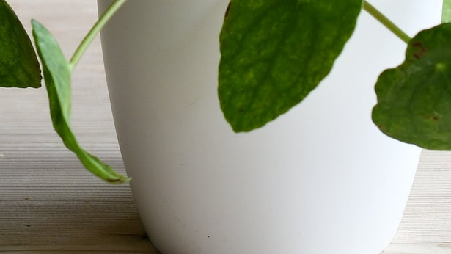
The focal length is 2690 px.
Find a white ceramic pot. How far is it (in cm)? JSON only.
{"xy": [278, 165], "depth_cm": 107.4}
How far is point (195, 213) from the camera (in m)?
1.088
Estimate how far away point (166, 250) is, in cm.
110.7
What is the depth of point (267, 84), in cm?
101.2
